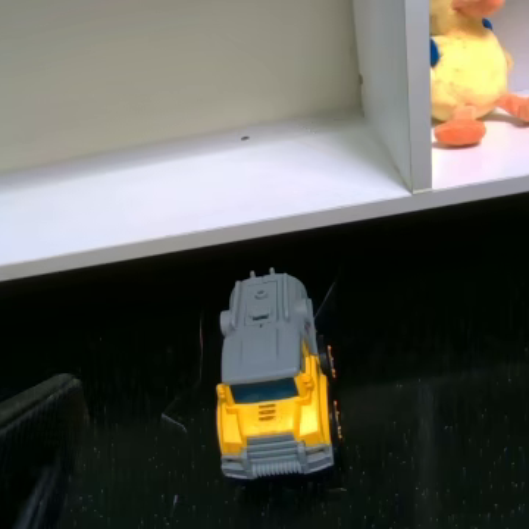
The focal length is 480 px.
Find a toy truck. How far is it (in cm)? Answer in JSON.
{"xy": [275, 413], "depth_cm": 22.7}
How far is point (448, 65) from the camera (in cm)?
32.9
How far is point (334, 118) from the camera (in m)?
0.434
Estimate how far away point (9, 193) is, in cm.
42.2
